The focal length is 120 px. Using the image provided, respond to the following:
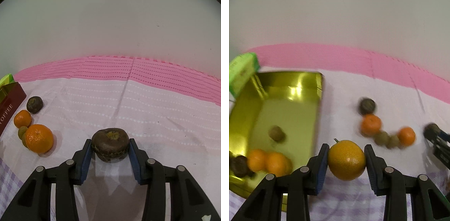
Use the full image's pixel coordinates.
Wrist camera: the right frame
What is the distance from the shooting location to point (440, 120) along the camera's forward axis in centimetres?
25.5

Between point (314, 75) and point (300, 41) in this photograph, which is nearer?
point (314, 75)

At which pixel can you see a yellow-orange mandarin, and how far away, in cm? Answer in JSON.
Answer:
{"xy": [347, 160], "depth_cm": 9.3}

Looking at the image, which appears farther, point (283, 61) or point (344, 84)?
point (283, 61)

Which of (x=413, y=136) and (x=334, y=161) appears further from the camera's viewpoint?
(x=413, y=136)

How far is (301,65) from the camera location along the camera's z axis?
0.30m

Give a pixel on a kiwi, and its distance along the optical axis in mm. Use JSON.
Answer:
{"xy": [277, 133], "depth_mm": 171}

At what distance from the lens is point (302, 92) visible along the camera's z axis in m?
0.24

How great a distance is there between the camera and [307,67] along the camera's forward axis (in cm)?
29.6

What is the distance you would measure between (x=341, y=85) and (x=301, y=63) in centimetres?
13.8

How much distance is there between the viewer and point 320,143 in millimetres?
194

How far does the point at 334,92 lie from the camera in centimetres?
25.8

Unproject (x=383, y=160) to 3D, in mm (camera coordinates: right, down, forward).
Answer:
(35, 40, 84)

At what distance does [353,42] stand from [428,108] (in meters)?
0.32

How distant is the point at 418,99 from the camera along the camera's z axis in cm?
28.4

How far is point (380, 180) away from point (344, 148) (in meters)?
0.04

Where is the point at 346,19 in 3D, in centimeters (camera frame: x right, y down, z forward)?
(1.5, -28.5, 28.9)

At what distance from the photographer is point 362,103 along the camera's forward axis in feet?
0.73

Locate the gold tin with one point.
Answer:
[315, 106]

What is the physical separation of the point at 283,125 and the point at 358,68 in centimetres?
24.1
